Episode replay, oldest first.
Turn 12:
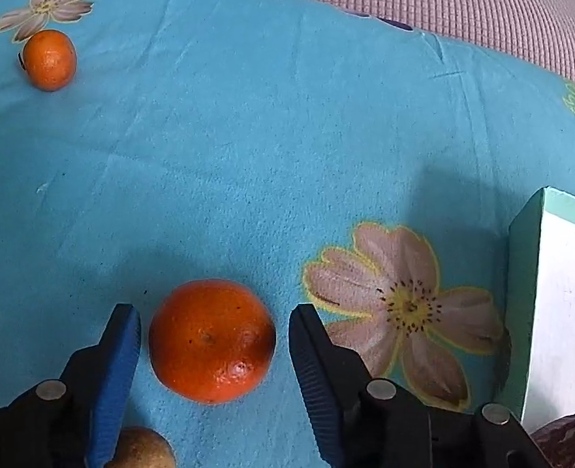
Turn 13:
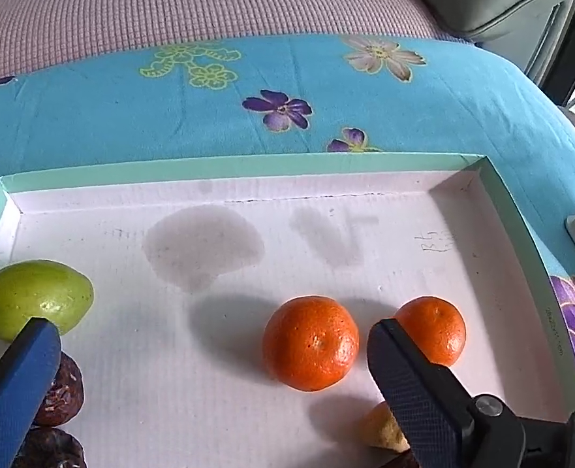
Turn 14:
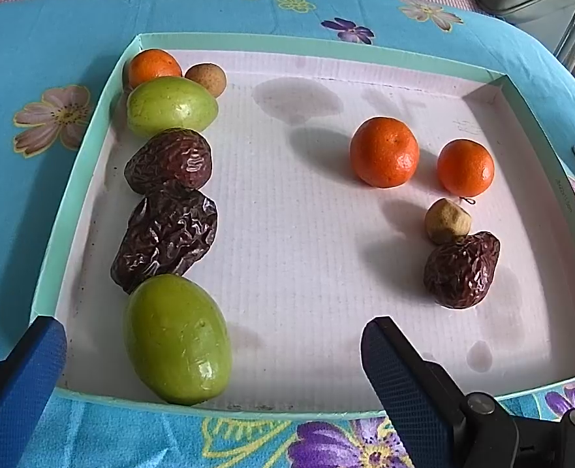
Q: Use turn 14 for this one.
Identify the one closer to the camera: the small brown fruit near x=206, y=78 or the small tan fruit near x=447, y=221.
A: The closer one is the small tan fruit.
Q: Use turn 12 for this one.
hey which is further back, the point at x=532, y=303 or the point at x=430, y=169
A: I'd go with the point at x=430, y=169.
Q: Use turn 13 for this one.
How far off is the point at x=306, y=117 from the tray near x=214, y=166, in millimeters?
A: It's about 100 mm.
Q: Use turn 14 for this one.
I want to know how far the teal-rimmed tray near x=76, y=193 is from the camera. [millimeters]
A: Depth: 171 mm.
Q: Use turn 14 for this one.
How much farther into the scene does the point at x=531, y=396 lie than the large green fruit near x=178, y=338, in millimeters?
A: Depth difference is 41 mm.
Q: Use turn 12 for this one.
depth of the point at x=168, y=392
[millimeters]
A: It's roughly 122 mm from the lens.
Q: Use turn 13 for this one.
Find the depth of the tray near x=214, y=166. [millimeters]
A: Around 202 mm.
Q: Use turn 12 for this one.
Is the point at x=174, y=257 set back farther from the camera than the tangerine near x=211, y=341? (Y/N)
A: Y
